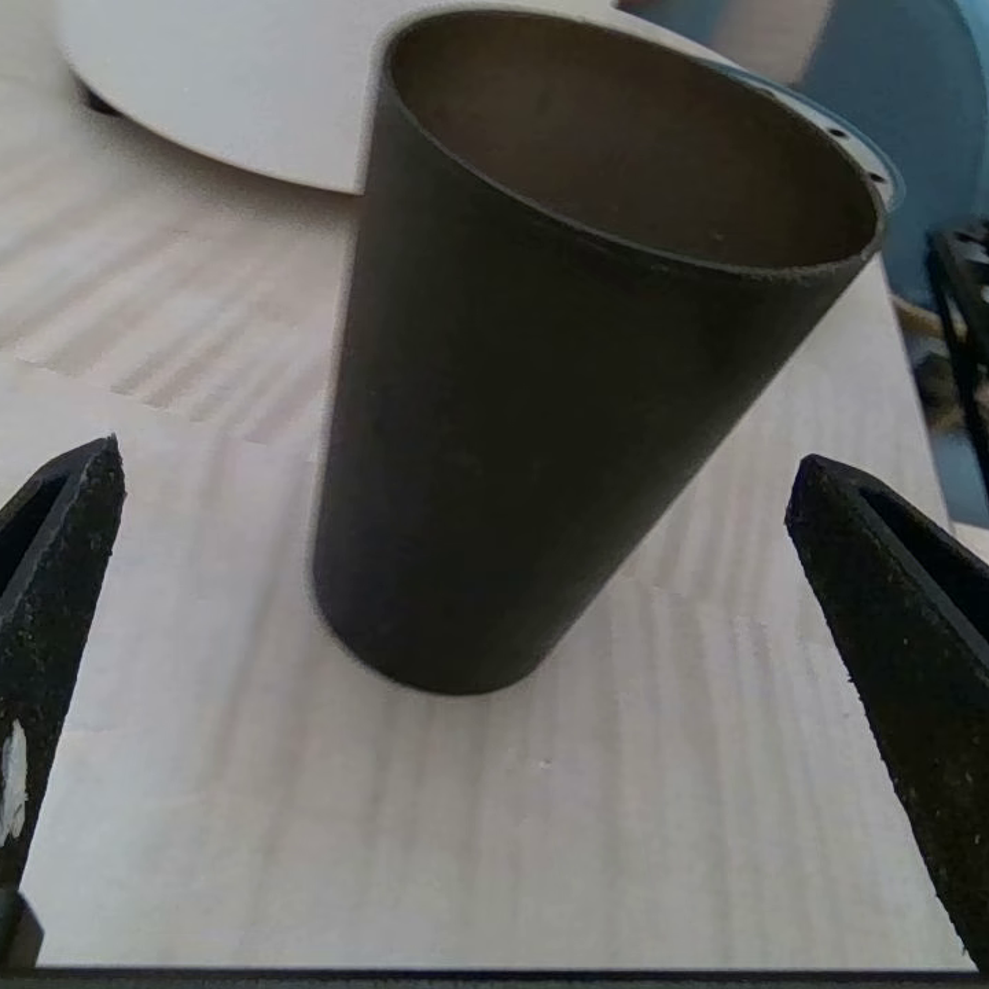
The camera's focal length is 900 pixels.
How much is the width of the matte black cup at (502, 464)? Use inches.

around 2.9 inches

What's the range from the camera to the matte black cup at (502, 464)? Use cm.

around 15.0 centimeters

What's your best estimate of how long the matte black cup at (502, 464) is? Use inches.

around 4.7 inches

